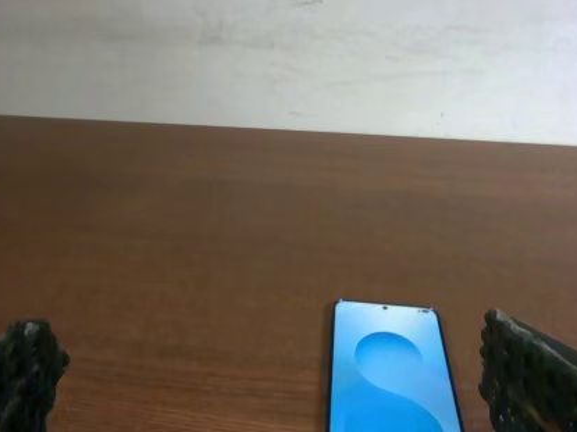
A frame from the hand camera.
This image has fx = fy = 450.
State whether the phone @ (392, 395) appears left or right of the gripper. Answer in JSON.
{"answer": "right"}
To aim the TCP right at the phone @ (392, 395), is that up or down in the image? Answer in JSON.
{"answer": "down"}
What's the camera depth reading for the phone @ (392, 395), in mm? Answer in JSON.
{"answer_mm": 268}
